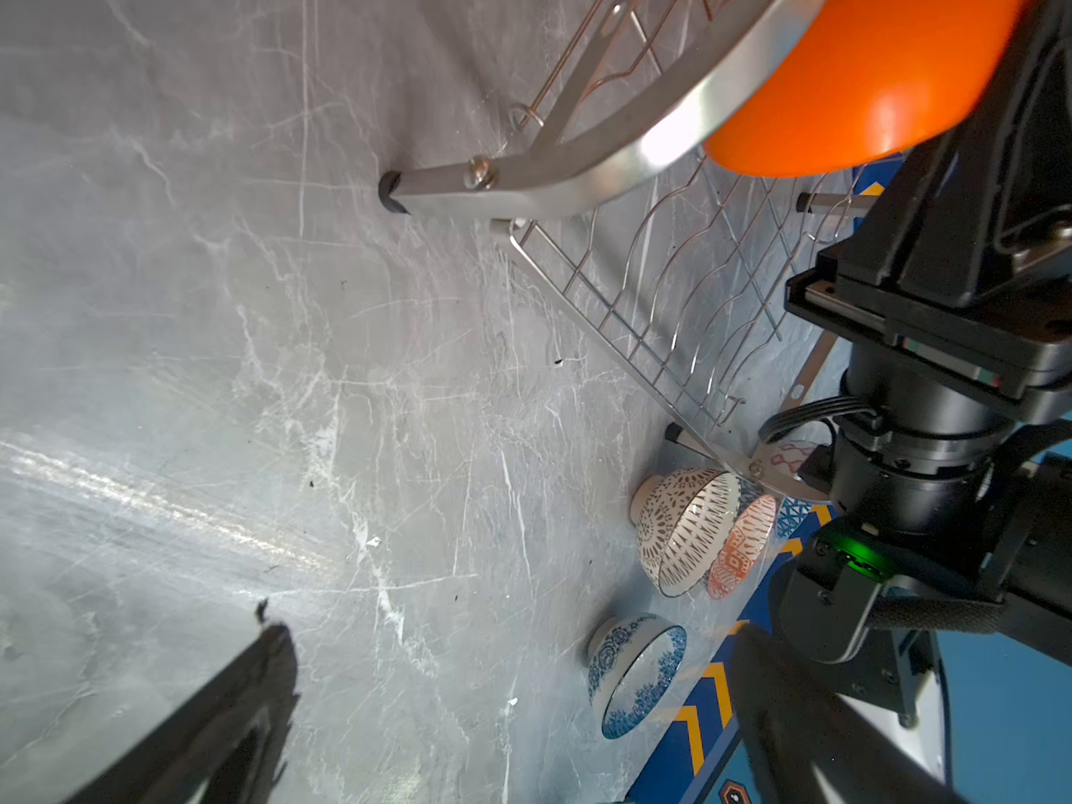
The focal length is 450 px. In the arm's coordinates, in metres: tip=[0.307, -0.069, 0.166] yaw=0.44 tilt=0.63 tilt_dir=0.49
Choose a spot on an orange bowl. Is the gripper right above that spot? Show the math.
Orange bowl: pixel (887, 71)
Where the gripper would land: (309, 390)
Error right in the picture: about 0.146 m
Error up in the picture: about 0.111 m
Picture right, in the arm's axes = (cos(yaw), sin(yaw)) = (cos(0.44), sin(0.44)) = (0.905, 0.426)
Picture up, in the arm's axes = (-sin(yaw), cos(yaw)) = (-0.426, 0.905)
Move = error right * picture right + error up * picture up = 0.146 * (0.905, 0.426) + 0.111 * (-0.426, 0.905) = (0.085, 0.163) m
New position = tip + move = (0.307, -0.069) + (0.085, 0.163) = (0.392, 0.094) m
Length of the move = sqrt(0.085^2 + 0.163^2) = 0.184 m
Lined up (within 0.02 m)? 0.184 >= 0.02, so no
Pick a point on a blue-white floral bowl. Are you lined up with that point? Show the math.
Blue-white floral bowl: pixel (636, 646)
Where the gripper would land: (309, 390)
Error right in the picture: about 0.219 m
Error up in the picture: about -0.278 m
Picture right, in the arm's axes = (cos(yaw), sin(yaw)) = (cos(0.44), sin(0.44)) = (0.905, 0.426)
Picture up, in the arm's axes = (-sin(yaw), cos(yaw)) = (-0.426, 0.905)
Move = error right * picture right + error up * picture up = 0.219 * (0.905, 0.426) + (-0.278) * (-0.426, 0.905) = (0.317, -0.158) m
New position = tip + move = (0.307, -0.069) + (0.317, -0.158) = (0.624, -0.227) m
Length of the move = sqrt(0.317^2 + (-0.158)^2) = 0.354 m
Lined up (within 0.02 m)? 0.354 >= 0.02, so no
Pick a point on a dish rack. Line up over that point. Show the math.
Dish rack: pixel (663, 246)
Where the gripper would land: (309, 390)
Error right in the picture: about 0.245 m
Error up in the picture: about 0.042 m
Picture right, in the arm's axes = (cos(yaw), sin(yaw)) = (cos(0.44), sin(0.44)) = (0.905, 0.426)
Picture up, in the arm's axes = (-sin(yaw), cos(yaw)) = (-0.426, 0.905)
Move = error right * picture right + error up * picture up = 0.245 * (0.905, 0.426) + 0.042 * (-0.426, 0.905) = (0.204, 0.142) m
New position = tip + move = (0.307, -0.069) + (0.204, 0.142) = (0.511, 0.073) m
Length of the move = sqrt(0.204^2 + 0.142^2) = 0.249 m
Lined up to begin with (within 0.02 m)? 0.249 >= 0.02, so no
